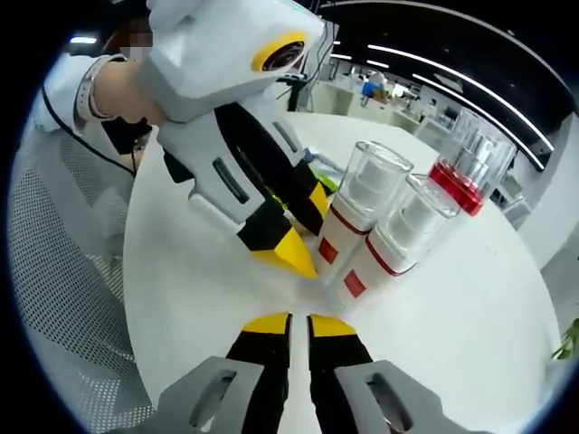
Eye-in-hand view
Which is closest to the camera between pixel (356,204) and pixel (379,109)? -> Pixel (356,204) is the nearer one.
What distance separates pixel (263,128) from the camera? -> That's 11.0 centimeters.
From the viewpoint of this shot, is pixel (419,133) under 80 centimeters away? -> No
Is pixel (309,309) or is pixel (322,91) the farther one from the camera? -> My answer is pixel (322,91).
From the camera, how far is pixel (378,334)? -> Pixel (378,334) sits about 13.8 centimeters away.
